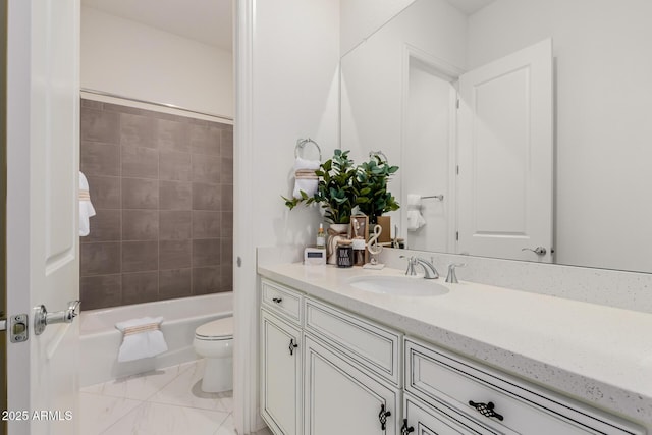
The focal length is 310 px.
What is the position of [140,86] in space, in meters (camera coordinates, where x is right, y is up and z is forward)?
(-1.56, 1.10, 2.60)

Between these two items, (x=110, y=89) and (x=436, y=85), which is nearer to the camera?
(x=436, y=85)

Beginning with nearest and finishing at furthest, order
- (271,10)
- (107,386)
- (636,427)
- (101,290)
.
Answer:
(636,427)
(271,10)
(107,386)
(101,290)

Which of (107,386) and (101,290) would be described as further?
(101,290)

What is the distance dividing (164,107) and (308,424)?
8.86 ft

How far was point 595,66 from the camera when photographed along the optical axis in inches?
36.1

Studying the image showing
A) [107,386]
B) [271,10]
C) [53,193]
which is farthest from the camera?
[107,386]

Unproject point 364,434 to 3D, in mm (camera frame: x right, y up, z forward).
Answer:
(113, -642, 917)

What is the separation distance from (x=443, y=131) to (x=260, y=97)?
935 mm

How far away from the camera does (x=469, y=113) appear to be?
1.27 meters

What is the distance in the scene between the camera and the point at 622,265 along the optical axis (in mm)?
858

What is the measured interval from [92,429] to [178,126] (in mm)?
2270

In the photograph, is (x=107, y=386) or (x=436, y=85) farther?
(x=107, y=386)

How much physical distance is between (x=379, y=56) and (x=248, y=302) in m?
1.50

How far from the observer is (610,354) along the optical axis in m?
0.55

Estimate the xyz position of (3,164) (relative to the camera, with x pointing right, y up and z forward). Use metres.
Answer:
(-0.73, 0.12, 0.70)

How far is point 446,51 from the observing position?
1334 millimetres

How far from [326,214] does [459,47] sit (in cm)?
104

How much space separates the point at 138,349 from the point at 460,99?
2438 millimetres

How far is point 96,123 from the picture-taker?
8.00ft

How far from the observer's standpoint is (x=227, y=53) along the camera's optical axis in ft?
10.0

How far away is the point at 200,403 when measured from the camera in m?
1.82

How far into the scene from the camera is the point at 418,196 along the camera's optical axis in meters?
1.50
